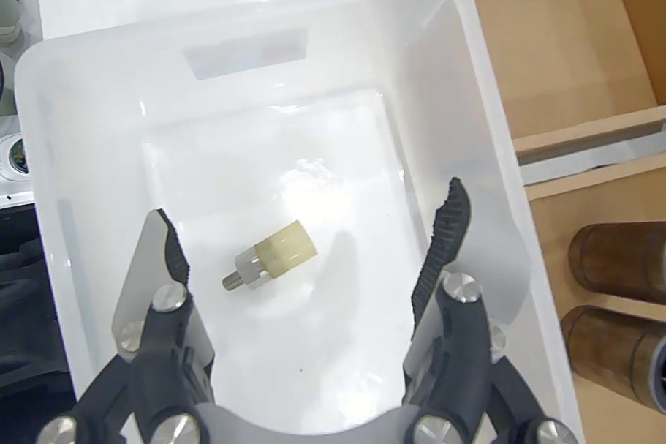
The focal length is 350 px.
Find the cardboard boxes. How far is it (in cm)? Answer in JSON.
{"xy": [599, 50], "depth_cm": 26.8}
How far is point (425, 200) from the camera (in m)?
0.242
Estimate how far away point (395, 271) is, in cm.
24.0
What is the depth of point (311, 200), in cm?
23.7
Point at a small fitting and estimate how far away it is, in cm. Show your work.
Pixel: (273, 262)
Opposite edges: (223, 286), (308, 236)
Size in the image = √((308 - 223)² + (286 - 236)²) = 99 px
Real size ≈ 6.3 cm
Depth = focal length · real size / size in the image = 350 · 6.3 / 99 = 22.3 cm
